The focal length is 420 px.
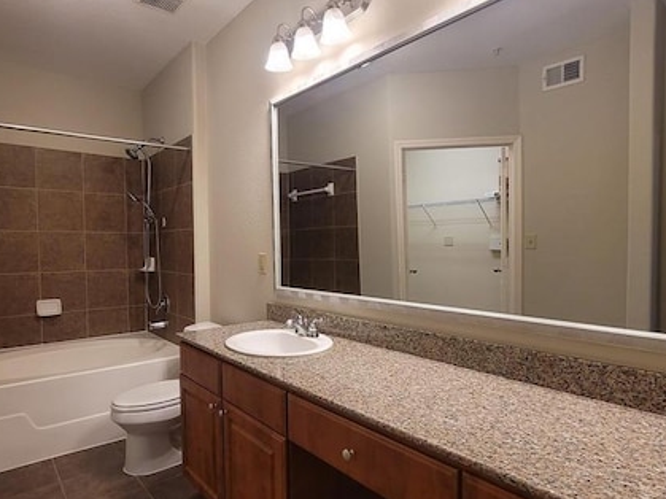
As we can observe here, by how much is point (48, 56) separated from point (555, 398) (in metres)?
3.48

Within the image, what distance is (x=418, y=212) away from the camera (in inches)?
61.1

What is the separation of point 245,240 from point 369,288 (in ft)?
3.22

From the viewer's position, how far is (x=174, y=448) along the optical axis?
2215 mm

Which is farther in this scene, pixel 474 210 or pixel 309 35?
pixel 309 35

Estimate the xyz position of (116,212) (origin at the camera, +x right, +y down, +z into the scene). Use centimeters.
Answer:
(-178, -30, 333)

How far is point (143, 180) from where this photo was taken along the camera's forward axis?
341 cm

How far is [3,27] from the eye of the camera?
2428mm

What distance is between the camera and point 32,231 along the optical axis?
2939 mm

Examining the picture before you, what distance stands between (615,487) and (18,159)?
3.65m

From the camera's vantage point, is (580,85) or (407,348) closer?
(580,85)

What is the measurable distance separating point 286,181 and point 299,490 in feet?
4.54

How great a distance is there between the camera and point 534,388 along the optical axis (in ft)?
3.75

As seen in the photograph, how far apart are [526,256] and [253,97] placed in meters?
1.67

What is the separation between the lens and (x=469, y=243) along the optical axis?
55.6 inches

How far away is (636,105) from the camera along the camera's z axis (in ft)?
3.48

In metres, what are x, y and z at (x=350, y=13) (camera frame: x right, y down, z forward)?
(0.06, -0.93, 1.71)

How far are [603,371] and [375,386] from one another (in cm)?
56

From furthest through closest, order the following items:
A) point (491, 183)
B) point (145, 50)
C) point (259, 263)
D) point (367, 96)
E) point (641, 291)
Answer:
point (145, 50)
point (259, 263)
point (367, 96)
point (491, 183)
point (641, 291)

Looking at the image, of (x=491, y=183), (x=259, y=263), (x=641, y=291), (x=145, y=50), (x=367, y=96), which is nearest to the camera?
(x=641, y=291)

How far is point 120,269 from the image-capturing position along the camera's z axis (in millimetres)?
3332

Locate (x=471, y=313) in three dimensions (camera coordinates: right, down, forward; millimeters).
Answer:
(430, 207, 1344)

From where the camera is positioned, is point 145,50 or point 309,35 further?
point 145,50
